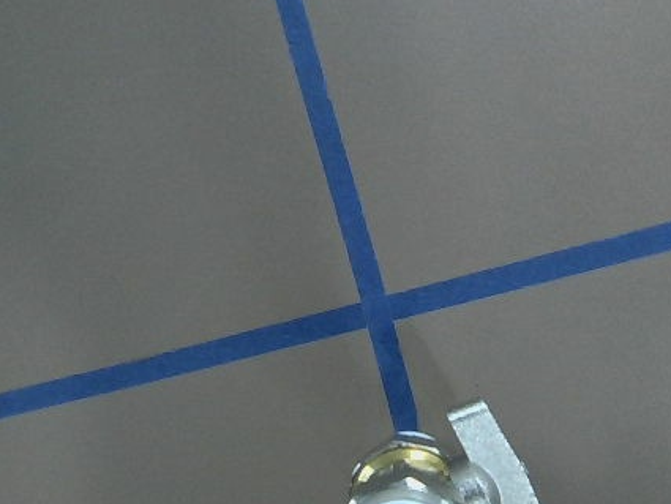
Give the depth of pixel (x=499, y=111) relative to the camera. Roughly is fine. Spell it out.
Twenty-seven centimetres.
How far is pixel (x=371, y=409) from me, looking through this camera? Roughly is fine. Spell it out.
Twenty-eight centimetres.
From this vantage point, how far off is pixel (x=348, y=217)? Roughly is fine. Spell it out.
Twenty-eight centimetres.
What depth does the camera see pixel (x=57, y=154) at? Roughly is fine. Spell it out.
Thirty centimetres.
